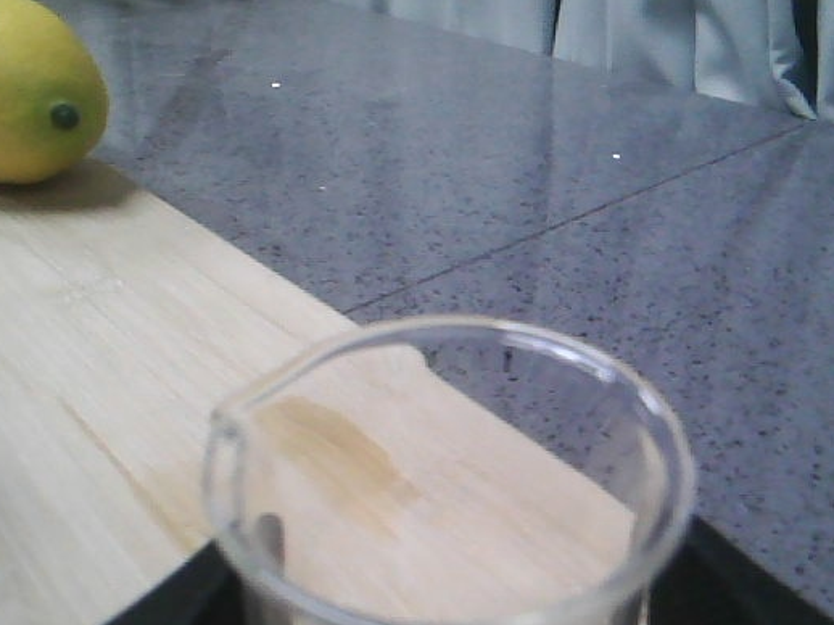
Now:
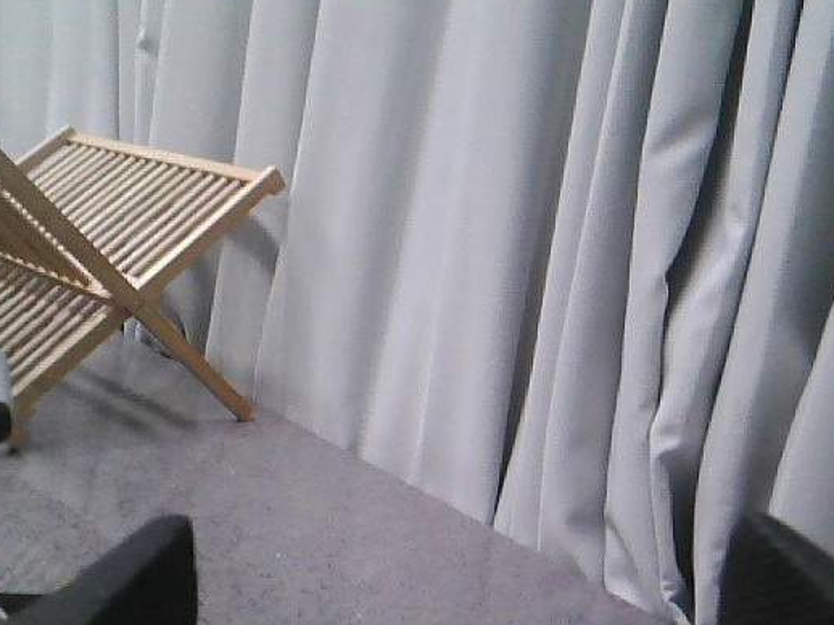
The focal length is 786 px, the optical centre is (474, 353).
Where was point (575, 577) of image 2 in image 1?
[656, 84]
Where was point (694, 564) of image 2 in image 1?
[819, 19]
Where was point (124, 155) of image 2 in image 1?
out of view
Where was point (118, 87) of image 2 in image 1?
out of view
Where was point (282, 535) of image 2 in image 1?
[282, 71]
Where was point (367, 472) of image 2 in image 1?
[395, 25]
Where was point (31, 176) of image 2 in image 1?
out of view
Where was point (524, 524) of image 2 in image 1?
[589, 39]
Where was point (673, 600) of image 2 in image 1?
[788, 76]
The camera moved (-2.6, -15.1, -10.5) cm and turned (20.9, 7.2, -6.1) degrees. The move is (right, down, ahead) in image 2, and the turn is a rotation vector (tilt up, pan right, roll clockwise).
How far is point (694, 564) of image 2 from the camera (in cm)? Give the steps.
Same point in image 1: (819, 19)
Lens distortion: small
With the camera's turn undone = (819, 19) rotated by (-20.9, -7.2, 6.1) degrees = (702, 359)
Parallax in y = 359 − 564 = -205 px
Pixels from centre = 359 − 353 = 6 px
Depth = (focal length × move down − pixels from centre × move ahead) ÷ parallax = (786 × (-15.1) − 6 × (-10.5)) ÷ (-205) = (-11868.6 − (-63)) ÷ (-205) = -11805.6 ÷ (-205) = 57.6 cm
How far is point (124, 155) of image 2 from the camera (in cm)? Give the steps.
Same point in image 1: out of view, so can't triangulate
Estimated depth ≈ 98.2 cm
